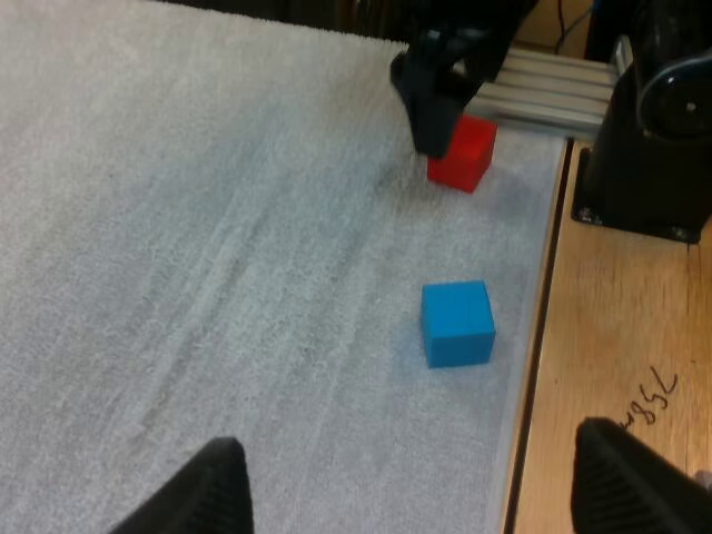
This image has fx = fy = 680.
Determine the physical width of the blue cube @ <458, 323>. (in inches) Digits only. 1.8
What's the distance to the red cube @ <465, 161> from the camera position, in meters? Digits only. 0.512
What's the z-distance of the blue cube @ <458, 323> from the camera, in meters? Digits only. 0.421
